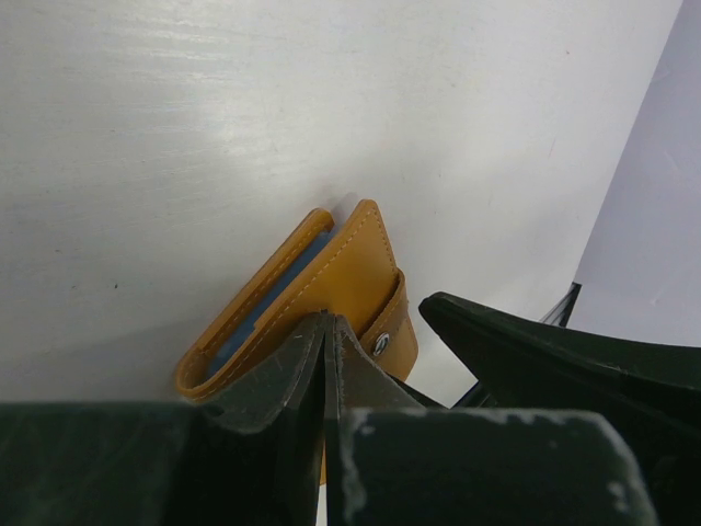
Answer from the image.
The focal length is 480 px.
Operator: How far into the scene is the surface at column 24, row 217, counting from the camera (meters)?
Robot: 0.085 m.
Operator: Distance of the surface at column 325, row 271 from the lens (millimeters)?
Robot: 144 mm.
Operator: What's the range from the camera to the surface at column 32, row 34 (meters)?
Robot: 0.076 m.
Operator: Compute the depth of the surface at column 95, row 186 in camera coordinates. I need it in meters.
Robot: 0.093 m.
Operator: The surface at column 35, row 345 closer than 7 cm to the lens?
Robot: No.
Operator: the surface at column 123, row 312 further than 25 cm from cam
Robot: No.
